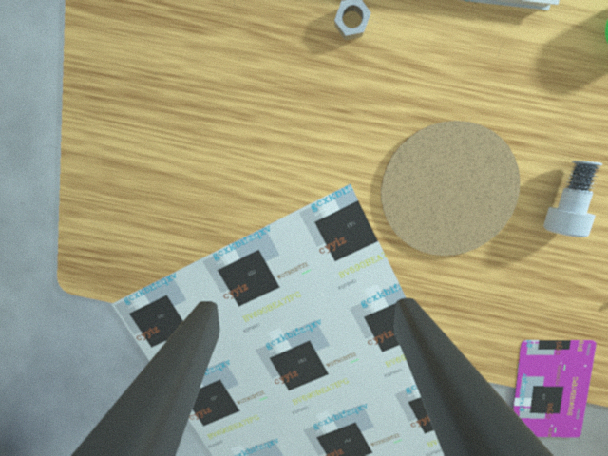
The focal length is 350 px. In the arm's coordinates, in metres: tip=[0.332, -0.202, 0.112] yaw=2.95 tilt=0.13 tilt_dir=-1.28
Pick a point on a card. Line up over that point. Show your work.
Card: at (554, 386)
Going straight down, the gripper lands at: (316, 228)
Offset right in the picture ≈ 0.184 m
Offset up in the picture ≈ -0.125 m
Picture right, in the arm's axes = (cos(yaw), sin(yaw)) = (cos(2.95), sin(2.95)) = (-0.982, 0.190)
Picture up, in the arm's axes = (-sin(yaw), cos(yaw)) = (-0.190, -0.982)
Move = offset right · picture right + offset up · picture up = 0.184 · (-0.982, 0.190) + (-0.125) · (-0.190, -0.982) = (-0.157, 0.158) m
New position = tip + move = (0.332, -0.202) + (-0.157, 0.158) = (0.175, -0.044) m
Distance to move = √((-0.157)² + 0.158²) = 0.223 m
Lined up before the move (within 0.02 m)? 0.223 ≥ 0.02, so no
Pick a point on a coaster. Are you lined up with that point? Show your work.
Coaster: at (450, 187)
Going straight down, the gripper lands at: (316, 228)
Offset right in the picture ≈ 0.092 m
Offset up in the picture ≈ 0.030 m
Picture right, in the arm's axes = (cos(yaw), sin(yaw)) = (cos(2.95), sin(2.95)) = (-0.982, 0.190)
Picture up, in the arm's axes = (-sin(yaw), cos(yaw)) = (-0.190, -0.982)
Move = offset right · picture right + offset up · picture up = 0.092 · (-0.982, 0.190) + 0.030 · (-0.190, -0.982) = (-0.096, -0.012) m
New position = tip + move = (0.332, -0.202) + (-0.096, -0.012) = (0.236, -0.214) m
Distance to move = √((-0.096)² + (-0.012)²) = 0.097 m
Lined up (within 0.02 m)? 0.097 ≥ 0.02, so no
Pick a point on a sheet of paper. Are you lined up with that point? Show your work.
Sheet of paper: at (295, 340)
Going straight down, the gripper lands at: (316, 228)
Offset right in the picture ≈ -0.017 m
Offset up in the picture ≈ -0.091 m
Picture right, in the arm's axes = (cos(yaw), sin(yaw)) = (cos(2.95), sin(2.95)) = (-0.982, 0.190)
Picture up, in the arm's axes = (-sin(yaw), cos(yaw)) = (-0.190, -0.982)
Move = offset right · picture right + offset up · picture up = -0.017 · (-0.982, 0.190) + (-0.091) · (-0.190, -0.982) = (0.034, 0.086) m
New position = tip + move = (0.332, -0.202) + (0.034, 0.086) = (0.366, -0.116) m
Distance to move = √(0.034² + 0.086²) = 0.092 m
Lined up (within 0.02 m)? 0.092 ≥ 0.02, so no
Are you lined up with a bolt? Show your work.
Bolt: at (574, 203)
Going straight down, the gripper lands at: (316, 228)
Offset right in the picture ≈ 0.164 m
Offset up in the picture ≈ 0.021 m
Picture right, in the arm's axes = (cos(yaw), sin(yaw)) = (cos(2.95), sin(2.95)) = (-0.982, 0.190)
Picture up, in the arm's axes = (-sin(yaw), cos(yaw)) = (-0.190, -0.982)
Move = offset right · picture right + offset up · picture up = 0.164 · (-0.982, 0.190) + 0.021 · (-0.190, -0.982) = (-0.165, 0.011) m
New position = tip + move = (0.332, -0.202) + (-0.165, 0.011) = (0.167, -0.191) m
Distance to move = √((-0.165)² + 0.011²) = 0.165 m
Lined up (within 0.02 m)? 0.165 ≥ 0.02, so no
